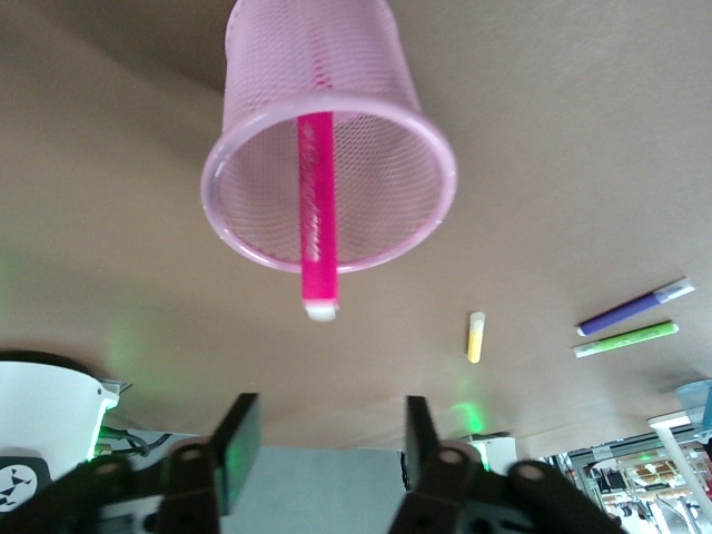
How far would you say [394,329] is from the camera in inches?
19.02

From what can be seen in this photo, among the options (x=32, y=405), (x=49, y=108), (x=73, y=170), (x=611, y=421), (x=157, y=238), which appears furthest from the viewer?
(x=611, y=421)

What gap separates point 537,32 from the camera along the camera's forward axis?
0.687 ft

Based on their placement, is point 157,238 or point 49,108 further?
point 157,238

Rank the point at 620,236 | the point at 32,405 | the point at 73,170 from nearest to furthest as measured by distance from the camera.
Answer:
1. the point at 73,170
2. the point at 620,236
3. the point at 32,405

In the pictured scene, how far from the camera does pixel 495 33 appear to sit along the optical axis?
0.680ft

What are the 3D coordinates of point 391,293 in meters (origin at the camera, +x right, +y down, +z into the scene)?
(0.031, 0.020, 0.412)

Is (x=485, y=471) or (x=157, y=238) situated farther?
(x=157, y=238)

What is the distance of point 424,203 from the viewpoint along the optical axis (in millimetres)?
171

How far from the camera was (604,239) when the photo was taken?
0.380 m

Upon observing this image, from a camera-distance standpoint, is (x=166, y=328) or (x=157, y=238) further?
(x=166, y=328)

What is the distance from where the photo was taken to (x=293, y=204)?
205mm

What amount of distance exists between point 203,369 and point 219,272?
0.216 metres

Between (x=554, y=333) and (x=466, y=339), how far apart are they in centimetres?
12.1

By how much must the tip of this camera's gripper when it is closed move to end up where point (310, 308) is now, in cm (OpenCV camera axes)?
(-0.9, -4.7, 1.4)

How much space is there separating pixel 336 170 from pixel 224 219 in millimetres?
73

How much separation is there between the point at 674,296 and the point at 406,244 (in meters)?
0.446

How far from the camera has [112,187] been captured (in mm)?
258

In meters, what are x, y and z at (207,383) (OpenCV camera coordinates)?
(-0.194, 0.143, 0.551)

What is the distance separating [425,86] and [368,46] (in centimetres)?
8.8

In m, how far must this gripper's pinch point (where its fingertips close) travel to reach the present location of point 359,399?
0.554

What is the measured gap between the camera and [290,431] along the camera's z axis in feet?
2.677

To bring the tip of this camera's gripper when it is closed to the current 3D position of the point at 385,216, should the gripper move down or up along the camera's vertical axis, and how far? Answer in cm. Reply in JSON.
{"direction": "up", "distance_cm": 8.7}

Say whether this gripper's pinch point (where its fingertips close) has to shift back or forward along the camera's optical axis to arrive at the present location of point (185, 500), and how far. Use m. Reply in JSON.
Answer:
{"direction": "back", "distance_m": 0.075}

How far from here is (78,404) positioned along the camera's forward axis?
0.438m

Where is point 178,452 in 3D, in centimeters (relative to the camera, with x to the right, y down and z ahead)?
(-4.9, 4.9, 11.5)

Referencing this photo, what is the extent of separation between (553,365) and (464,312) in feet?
0.972
